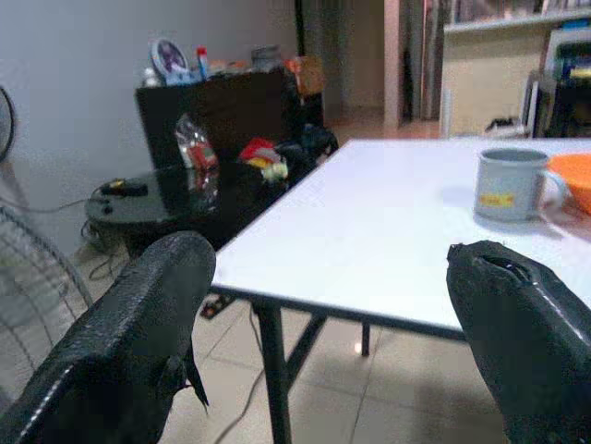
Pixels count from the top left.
[INFO] the spot at 195,295 depth: 3in
[INFO] the spot at 532,201–the spot at 409,305 distance: 8in
[INFO] depth to the spot at 409,305: 14in
[INFO] Euclidean the spot at 513,298–the spot at 325,284: 13in
[INFO] foreground pick, the spot at 489,359 vs the spot at 325,284: The spot at 489,359
[INFO] nearer to lens (the spot at 532,201 / the spot at 476,334): The spot at 476,334
[INFO] Euclidean the spot at 489,359–the spot at 195,295: 3in
[INFO] the spot at 513,298 range from camera: 3in
